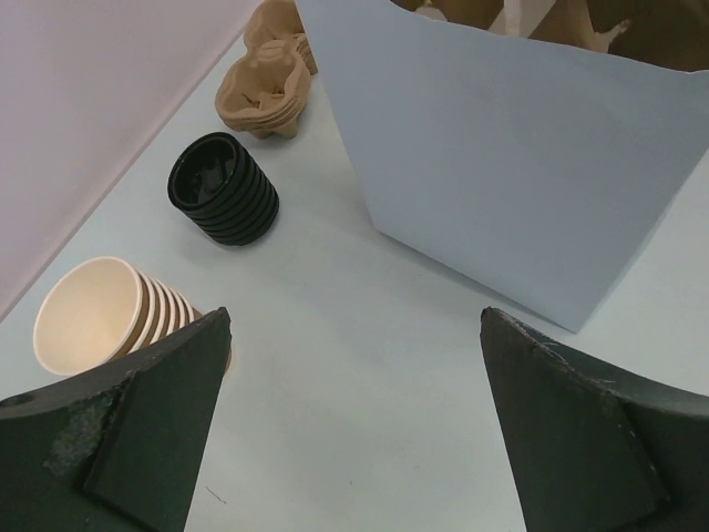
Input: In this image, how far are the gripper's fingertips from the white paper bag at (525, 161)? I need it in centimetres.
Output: Something like 11.9 cm.
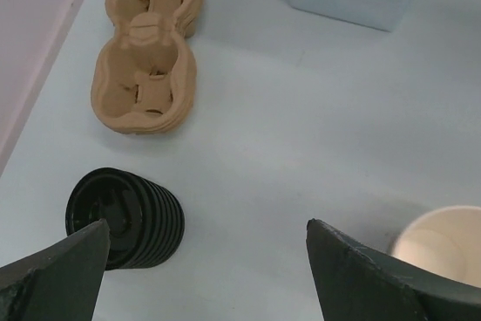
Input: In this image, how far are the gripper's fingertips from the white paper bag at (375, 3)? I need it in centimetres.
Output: Something like 28.9 cm.
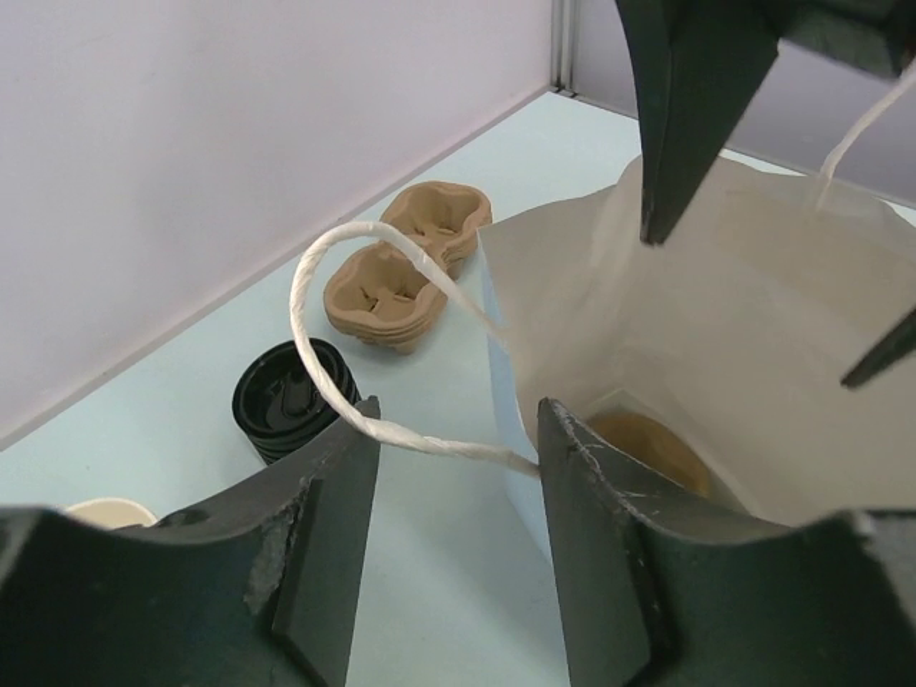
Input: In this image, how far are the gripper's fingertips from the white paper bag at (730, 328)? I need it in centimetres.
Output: Something like 23.2 cm.
